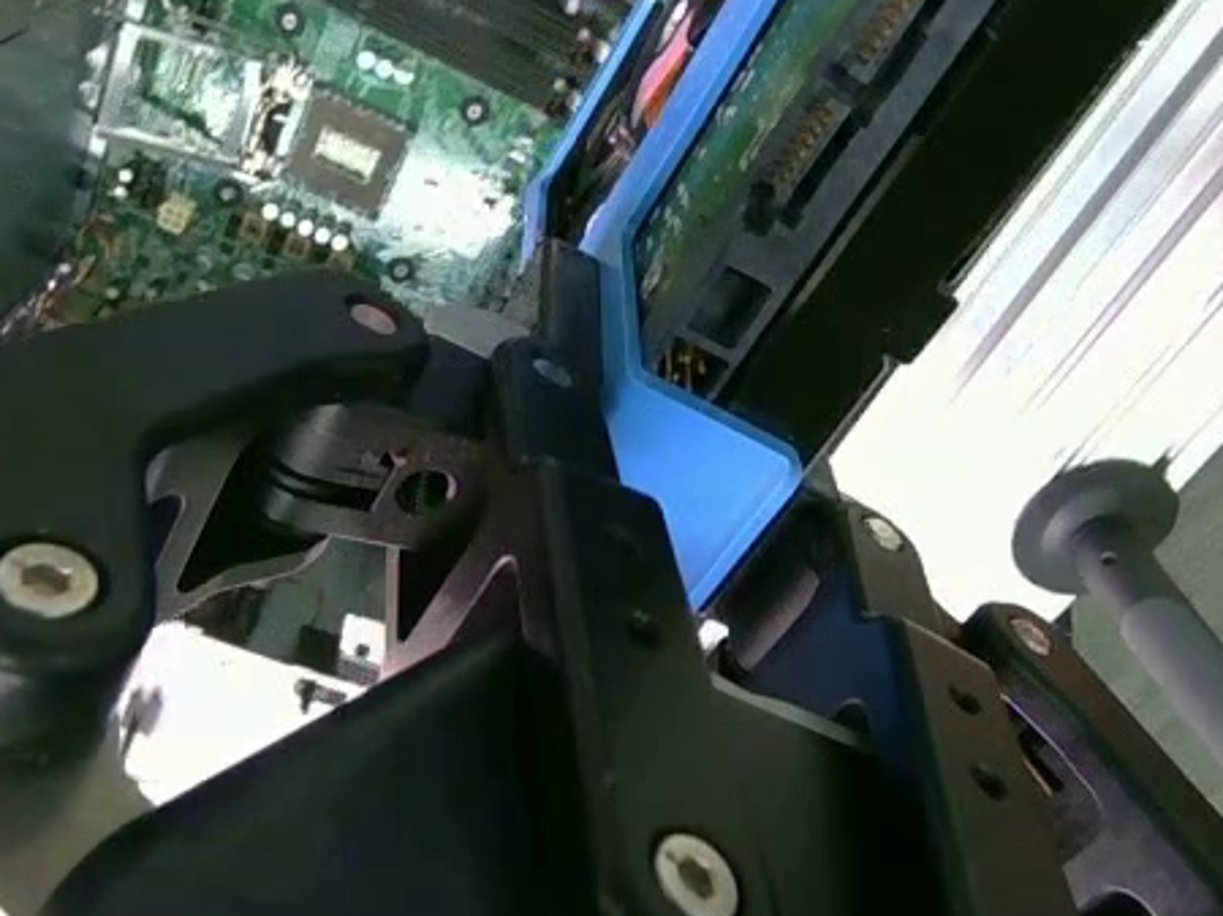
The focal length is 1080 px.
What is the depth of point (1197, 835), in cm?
9.7
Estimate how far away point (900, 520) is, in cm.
54.2
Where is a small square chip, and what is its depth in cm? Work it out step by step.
Pixel: (349, 148)
Edge pixels: (298, 131), (394, 176)
Size in the image = √((394 − 298)² + (176 − 131)²) = 106 px
Real size ≈ 4.0 cm
Depth = focal length × real size / size in the image = 1080 × 4.0 / 106 = 40.8 cm
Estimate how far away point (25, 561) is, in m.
0.067
